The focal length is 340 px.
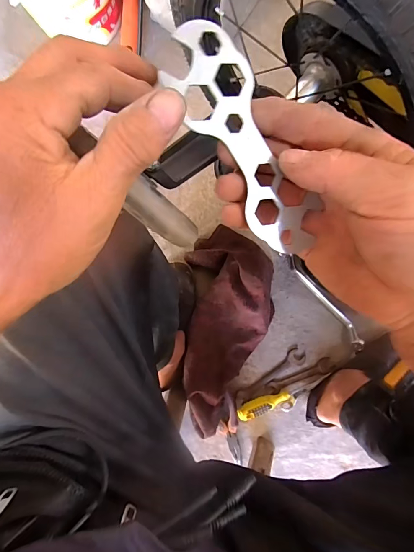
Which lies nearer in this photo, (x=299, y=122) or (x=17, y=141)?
(x=17, y=141)

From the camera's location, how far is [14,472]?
0.294 meters

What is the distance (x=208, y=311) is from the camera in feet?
2.164

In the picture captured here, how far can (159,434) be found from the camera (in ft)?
1.186

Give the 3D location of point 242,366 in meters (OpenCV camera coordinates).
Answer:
(0.073, 0.187, 0.691)

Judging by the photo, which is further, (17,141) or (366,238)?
(366,238)

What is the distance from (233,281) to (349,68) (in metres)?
0.366

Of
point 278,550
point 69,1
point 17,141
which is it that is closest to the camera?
point 17,141

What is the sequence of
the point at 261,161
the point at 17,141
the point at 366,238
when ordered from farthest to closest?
1. the point at 261,161
2. the point at 366,238
3. the point at 17,141

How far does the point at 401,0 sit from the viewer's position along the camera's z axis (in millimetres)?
176

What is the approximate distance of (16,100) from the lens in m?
0.121

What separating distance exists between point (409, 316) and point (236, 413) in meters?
0.571

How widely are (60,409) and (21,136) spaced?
0.262 metres

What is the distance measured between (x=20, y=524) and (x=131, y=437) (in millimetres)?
113

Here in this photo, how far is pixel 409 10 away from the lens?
177 millimetres

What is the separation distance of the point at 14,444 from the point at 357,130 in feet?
1.196

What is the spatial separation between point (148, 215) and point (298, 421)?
0.634 metres

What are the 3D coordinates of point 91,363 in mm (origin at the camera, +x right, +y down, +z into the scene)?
(-112, 85, 325)

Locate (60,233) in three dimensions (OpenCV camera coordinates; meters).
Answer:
(-0.057, -0.017, 0.130)

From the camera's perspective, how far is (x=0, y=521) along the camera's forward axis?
242 mm

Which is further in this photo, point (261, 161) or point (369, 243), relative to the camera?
point (261, 161)

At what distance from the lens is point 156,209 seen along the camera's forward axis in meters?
0.176

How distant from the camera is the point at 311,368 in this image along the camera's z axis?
0.673 metres
